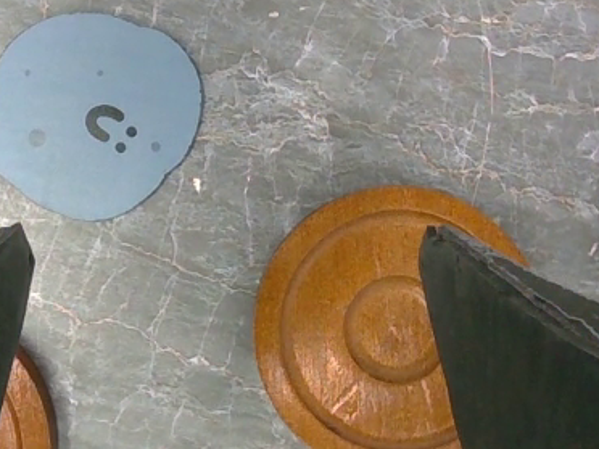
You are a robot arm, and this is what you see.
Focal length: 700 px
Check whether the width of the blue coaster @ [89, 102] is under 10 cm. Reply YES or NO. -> YES
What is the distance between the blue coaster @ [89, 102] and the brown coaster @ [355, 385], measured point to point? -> approximately 15.0 cm
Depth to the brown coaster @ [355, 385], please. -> approximately 26.2 cm
